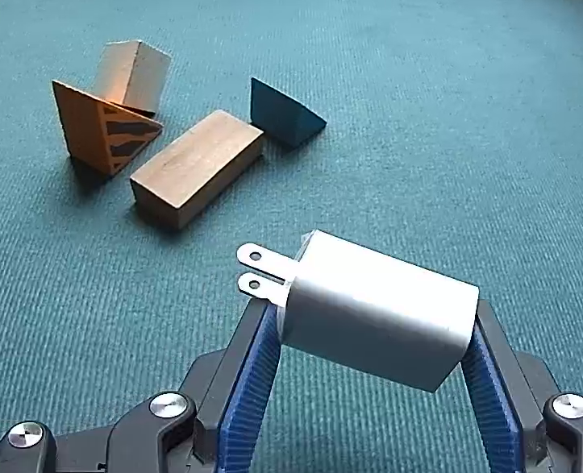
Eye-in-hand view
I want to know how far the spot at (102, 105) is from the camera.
~18 centimetres
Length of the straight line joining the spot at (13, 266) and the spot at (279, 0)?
~27 centimetres
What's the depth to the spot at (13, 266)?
~18 centimetres
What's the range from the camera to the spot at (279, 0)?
~34 centimetres
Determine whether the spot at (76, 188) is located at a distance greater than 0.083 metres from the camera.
yes
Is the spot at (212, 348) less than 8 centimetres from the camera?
no
